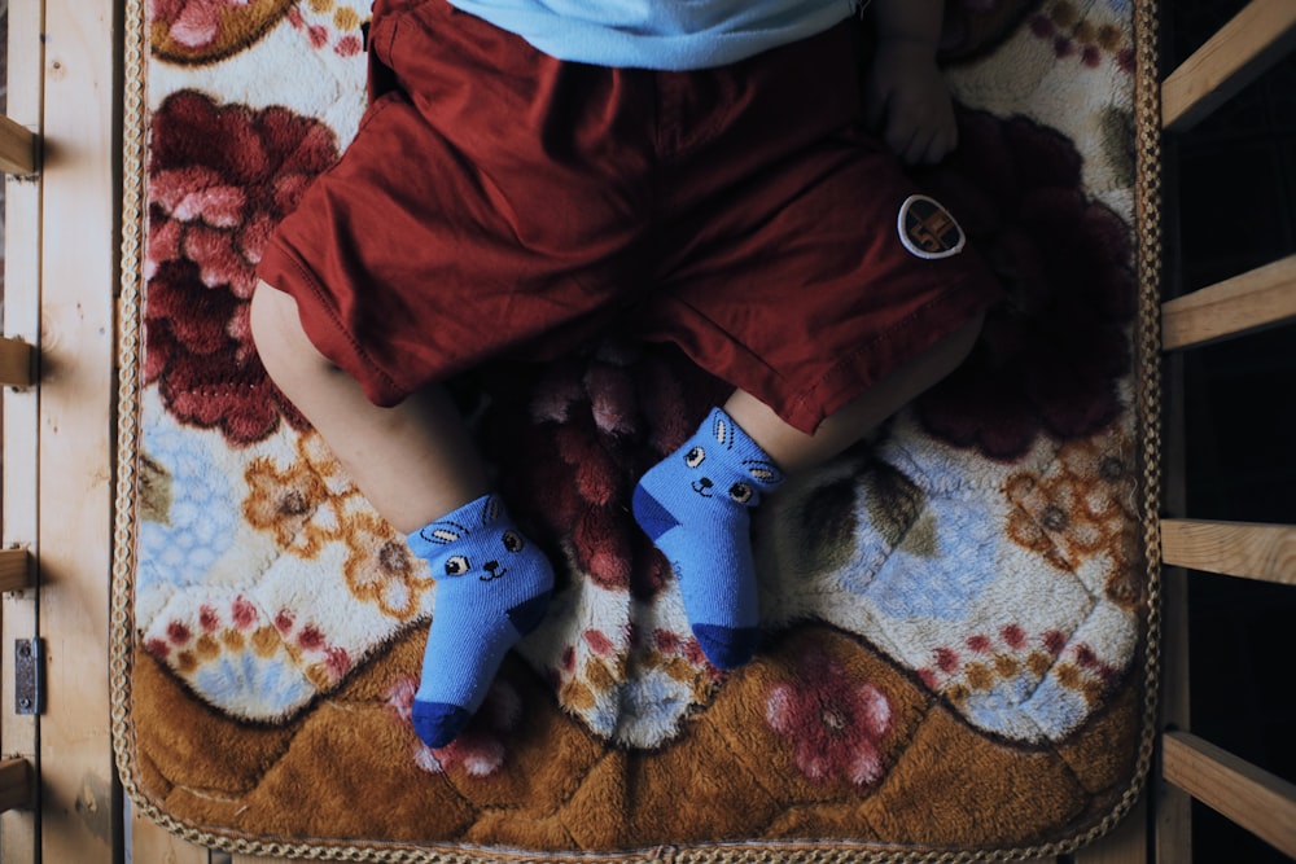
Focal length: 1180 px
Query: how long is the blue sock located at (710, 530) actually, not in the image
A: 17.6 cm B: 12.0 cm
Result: B
